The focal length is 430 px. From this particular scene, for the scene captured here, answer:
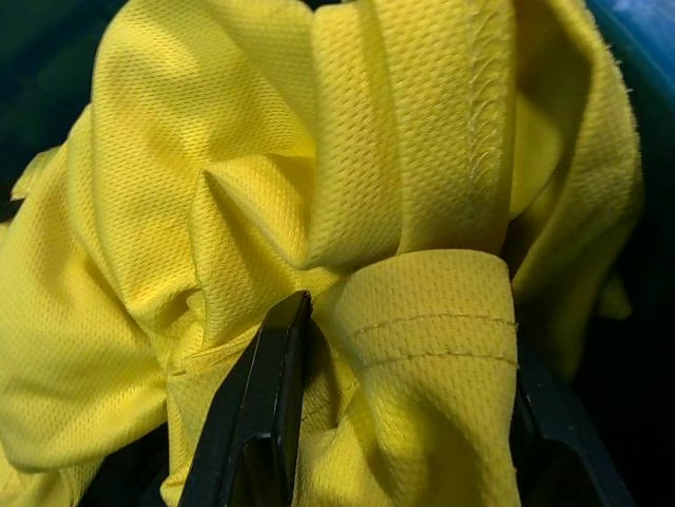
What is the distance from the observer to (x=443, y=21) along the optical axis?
0.197 ft

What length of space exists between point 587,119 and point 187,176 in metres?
0.084

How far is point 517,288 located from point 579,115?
36 millimetres

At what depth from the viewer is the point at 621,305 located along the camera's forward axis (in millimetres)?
94

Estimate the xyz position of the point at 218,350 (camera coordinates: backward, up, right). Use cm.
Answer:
(-10.4, -2.5, -2.9)

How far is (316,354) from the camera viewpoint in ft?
0.328

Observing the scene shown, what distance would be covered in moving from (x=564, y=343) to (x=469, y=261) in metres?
0.044

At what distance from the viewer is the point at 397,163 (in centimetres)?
6.9

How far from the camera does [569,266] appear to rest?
0.278ft

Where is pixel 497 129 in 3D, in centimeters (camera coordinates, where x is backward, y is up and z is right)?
(-6.7, 1.9, 2.5)

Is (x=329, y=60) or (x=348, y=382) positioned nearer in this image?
(x=329, y=60)

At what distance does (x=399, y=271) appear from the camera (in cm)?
7.4

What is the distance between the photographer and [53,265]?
0.390 feet

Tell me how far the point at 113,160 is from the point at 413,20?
7.5 centimetres

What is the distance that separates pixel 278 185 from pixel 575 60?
5.7cm

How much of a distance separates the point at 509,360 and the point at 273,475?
0.043m

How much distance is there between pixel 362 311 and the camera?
0.077 m

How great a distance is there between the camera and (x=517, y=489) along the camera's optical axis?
0.068m

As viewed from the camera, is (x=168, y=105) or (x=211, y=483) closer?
(x=211, y=483)

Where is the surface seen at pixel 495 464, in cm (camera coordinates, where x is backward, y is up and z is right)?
(-6.1, -3.1, 2.3)
